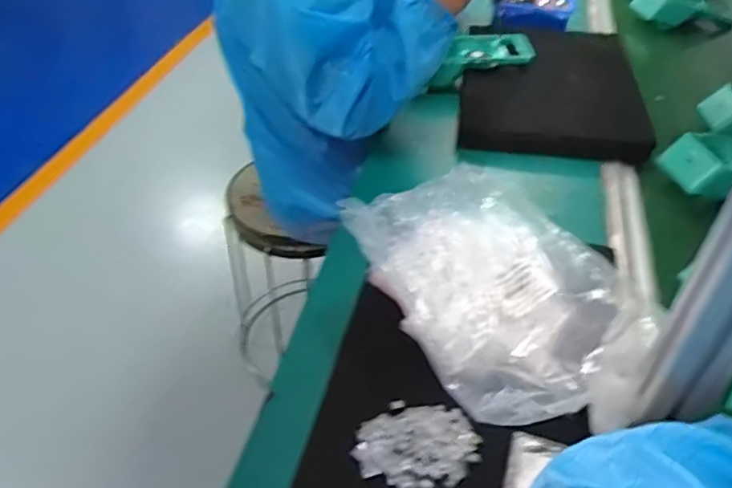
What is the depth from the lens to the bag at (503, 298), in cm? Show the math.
Edges: (368, 277), (641, 277)
Actual size across the view ≈ 25.2 cm
Size in the image = 641 - 368 = 273 px
Focal length ≈ 610 px
Distance = focal length × actual size / size in the image = 610 × 25.2 / 273 = 56.3 cm
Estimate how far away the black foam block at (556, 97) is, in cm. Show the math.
Edges: (459, 100), (650, 118)
Actual size across the view ≈ 28.0 cm
Size in the image = √((650 - 459)² + (118 - 100)²) = 192 px
Distance = focal length × actual size / size in the image = 610 × 28.0 / 192 = 89.0 cm
